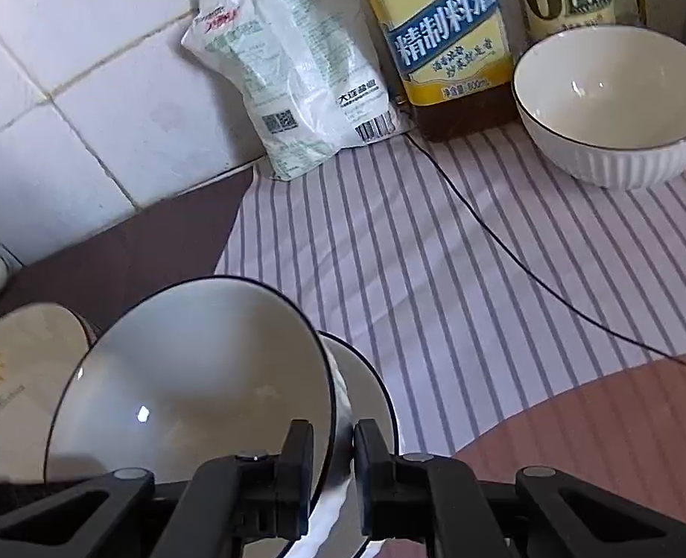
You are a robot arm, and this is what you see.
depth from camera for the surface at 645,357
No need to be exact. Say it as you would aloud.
Two hundred thirty-three millimetres.
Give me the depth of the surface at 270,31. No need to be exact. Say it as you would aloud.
Three hundred thirty-five millimetres.
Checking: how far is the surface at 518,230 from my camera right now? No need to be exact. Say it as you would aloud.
Three hundred four millimetres.
